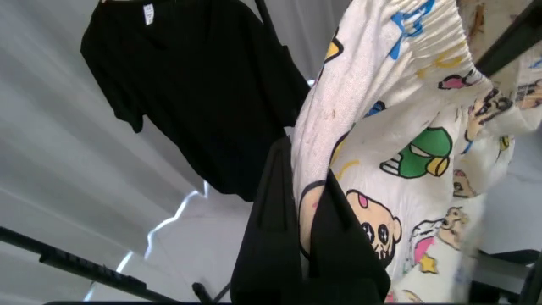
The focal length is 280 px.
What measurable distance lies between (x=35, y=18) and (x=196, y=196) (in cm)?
99.4

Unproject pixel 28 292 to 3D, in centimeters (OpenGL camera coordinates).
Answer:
(-103.2, -59.6, -117.5)

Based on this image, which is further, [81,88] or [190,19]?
[81,88]

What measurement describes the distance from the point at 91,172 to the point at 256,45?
1.015m

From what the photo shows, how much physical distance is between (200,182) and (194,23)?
116.3 cm

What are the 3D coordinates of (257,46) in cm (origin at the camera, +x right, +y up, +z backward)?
(-2.0, 19.8, -50.5)

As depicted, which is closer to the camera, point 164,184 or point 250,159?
point 250,159

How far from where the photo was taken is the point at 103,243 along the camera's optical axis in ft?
4.305

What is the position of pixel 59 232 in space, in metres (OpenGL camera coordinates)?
(-0.885, -0.333, -1.155)

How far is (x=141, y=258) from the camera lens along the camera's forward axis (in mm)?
1378

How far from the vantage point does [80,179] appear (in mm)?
1138

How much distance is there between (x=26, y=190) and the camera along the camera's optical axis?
1005 millimetres

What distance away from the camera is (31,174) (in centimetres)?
100.4

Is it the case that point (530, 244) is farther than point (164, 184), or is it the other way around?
point (164, 184)

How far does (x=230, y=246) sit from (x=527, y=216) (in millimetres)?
1126

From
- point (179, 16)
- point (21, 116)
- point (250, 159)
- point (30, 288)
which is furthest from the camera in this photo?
point (30, 288)

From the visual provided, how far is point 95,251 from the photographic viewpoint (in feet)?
4.279

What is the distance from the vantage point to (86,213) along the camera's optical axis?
3.900 ft

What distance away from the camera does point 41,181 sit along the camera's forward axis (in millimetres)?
1035

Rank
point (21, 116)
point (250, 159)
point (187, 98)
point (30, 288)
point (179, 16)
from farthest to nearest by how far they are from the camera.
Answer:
point (30, 288)
point (21, 116)
point (250, 159)
point (187, 98)
point (179, 16)

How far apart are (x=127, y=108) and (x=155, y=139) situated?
2.150ft

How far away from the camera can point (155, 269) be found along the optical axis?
4.300ft

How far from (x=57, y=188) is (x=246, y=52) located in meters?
1.031
